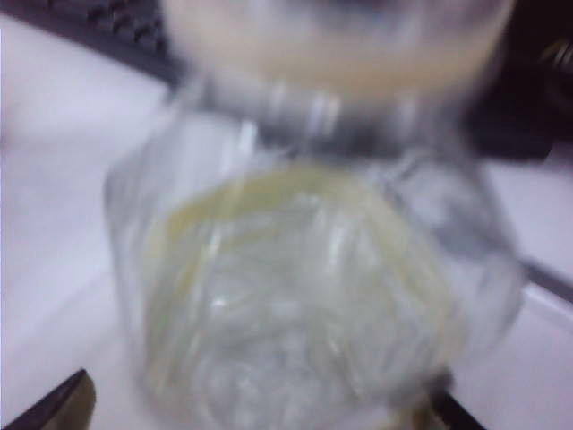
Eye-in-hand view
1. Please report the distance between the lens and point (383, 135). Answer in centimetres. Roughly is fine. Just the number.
27
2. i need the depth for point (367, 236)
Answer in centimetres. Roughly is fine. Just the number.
23
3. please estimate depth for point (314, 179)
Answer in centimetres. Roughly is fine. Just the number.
25
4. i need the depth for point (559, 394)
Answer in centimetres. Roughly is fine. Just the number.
17
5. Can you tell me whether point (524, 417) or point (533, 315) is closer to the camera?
point (524, 417)
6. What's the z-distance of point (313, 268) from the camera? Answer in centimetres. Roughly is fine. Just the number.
21
